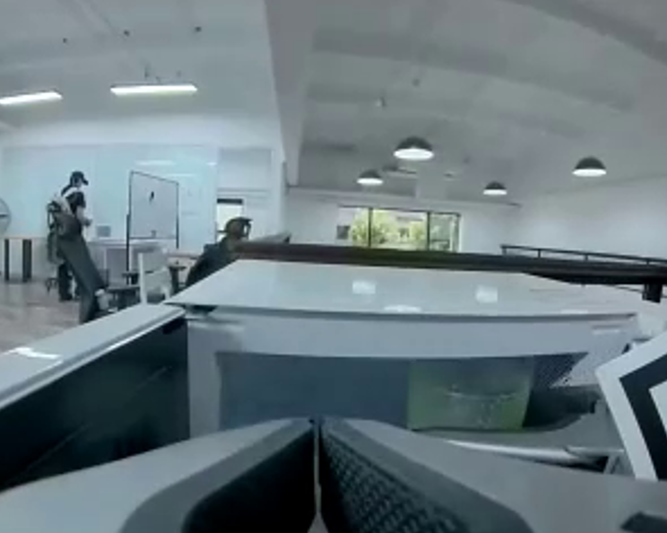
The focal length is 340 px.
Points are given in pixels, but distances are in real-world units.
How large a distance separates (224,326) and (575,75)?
23.207 feet

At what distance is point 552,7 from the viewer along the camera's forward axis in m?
3.339

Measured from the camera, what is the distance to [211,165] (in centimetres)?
610.1

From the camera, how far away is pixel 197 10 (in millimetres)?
3832

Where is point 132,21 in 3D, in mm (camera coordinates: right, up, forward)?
(-2916, 3599, 3856)

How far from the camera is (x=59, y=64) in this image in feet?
15.111

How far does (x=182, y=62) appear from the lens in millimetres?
5159

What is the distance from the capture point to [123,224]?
5.770 meters

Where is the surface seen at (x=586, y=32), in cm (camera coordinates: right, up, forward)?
(364.5, 328.4, 365.7)

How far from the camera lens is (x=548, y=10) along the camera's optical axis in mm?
3398

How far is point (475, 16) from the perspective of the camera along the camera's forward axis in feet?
12.521

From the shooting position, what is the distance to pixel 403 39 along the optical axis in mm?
4500

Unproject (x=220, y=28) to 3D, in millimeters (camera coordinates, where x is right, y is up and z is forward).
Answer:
(-1669, 3590, 4322)
